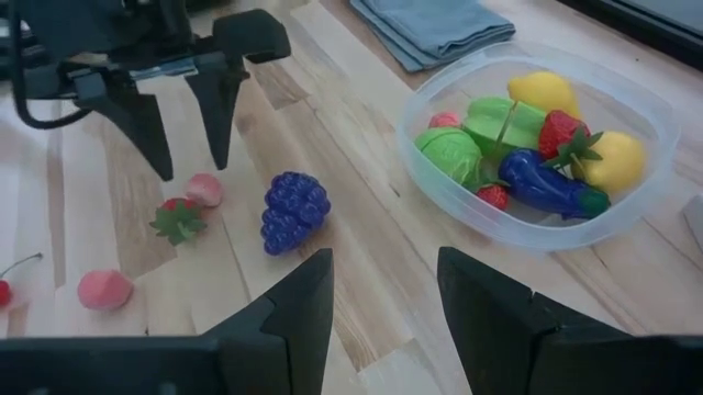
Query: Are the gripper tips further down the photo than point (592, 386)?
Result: No.
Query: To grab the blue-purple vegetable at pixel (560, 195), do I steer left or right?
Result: The blue-purple vegetable at pixel (560, 195)? right.
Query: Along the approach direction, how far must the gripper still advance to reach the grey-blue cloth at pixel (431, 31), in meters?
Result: 0.345 meters or so.
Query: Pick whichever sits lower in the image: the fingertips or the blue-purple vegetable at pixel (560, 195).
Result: In the image, the fingertips appear lower than the blue-purple vegetable at pixel (560, 195).
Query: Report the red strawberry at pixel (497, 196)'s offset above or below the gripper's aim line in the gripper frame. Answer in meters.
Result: The up/down move of the end effector in its own frame that lines it up with the red strawberry at pixel (497, 196) is 0.028 meters down.
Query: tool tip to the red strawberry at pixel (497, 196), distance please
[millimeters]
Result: It's 161 millimeters.
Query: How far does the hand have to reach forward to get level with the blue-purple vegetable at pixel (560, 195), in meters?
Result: About 0.129 meters along the axis.
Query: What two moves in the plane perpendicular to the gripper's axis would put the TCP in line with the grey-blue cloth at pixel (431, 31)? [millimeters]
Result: The gripper should go 77 millimeters to the right and 93 millimeters up.
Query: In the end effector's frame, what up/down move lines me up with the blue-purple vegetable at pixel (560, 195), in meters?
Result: It's 0.026 meters down in the gripper's frame.
